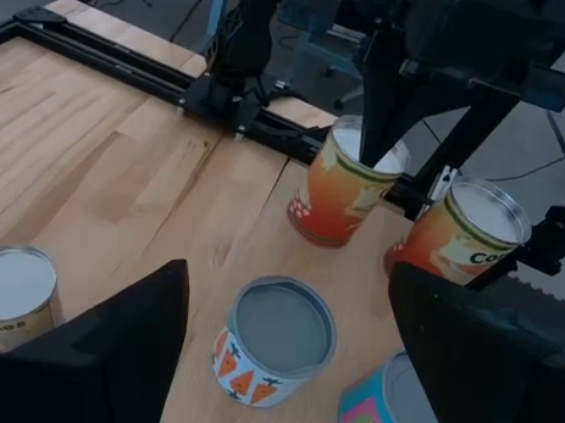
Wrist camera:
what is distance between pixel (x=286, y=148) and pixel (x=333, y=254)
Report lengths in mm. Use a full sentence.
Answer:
The actual distance between pixel (x=286, y=148) and pixel (x=333, y=254) is close to 351 millimetres.
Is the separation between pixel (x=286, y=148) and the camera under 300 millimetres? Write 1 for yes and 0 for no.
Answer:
0
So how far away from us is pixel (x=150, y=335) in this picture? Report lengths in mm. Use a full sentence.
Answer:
Looking through the camera, pixel (x=150, y=335) is about 74 millimetres away.
